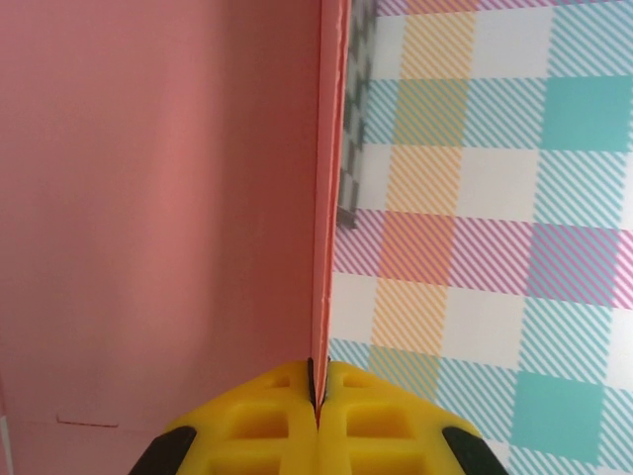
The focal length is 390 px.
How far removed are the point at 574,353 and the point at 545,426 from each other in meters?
0.090

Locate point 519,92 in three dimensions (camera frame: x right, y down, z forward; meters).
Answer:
(0.254, -0.178, 0.470)

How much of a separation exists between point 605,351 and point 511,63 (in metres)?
0.355

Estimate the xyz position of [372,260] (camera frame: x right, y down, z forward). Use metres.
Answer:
(0.079, 0.029, 0.509)

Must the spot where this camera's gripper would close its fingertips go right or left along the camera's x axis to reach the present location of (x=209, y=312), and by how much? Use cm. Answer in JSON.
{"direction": "left", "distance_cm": 3.4}

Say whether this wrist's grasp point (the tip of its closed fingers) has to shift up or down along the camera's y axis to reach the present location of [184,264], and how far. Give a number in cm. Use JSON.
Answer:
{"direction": "up", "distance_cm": 2.7}

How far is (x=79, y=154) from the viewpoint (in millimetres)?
117

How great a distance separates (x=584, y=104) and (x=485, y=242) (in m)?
0.196

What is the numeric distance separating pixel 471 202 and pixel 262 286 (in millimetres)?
423

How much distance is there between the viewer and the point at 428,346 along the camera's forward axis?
1.592 feet

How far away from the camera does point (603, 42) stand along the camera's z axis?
17.63 inches

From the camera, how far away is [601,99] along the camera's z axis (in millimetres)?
445

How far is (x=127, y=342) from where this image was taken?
12.9cm

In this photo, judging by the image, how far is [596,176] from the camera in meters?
0.443

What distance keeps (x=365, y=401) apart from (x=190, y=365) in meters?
0.077

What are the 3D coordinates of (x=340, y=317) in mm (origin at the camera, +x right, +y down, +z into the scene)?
(38, 104, 517)

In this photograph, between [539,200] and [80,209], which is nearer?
[80,209]

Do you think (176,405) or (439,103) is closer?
(176,405)

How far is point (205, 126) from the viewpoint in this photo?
4.39 inches

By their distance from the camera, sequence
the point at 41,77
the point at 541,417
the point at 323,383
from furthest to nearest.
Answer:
the point at 541,417, the point at 41,77, the point at 323,383

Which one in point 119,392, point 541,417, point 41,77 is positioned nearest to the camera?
point 41,77

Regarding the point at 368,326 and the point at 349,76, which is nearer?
the point at 349,76

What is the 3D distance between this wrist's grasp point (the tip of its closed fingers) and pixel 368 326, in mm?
428

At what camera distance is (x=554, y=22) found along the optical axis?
18.24 inches

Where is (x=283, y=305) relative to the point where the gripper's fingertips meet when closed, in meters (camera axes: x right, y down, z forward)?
(-0.010, -0.015, 0.025)

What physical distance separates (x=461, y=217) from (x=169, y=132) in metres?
0.433

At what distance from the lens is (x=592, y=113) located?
447mm
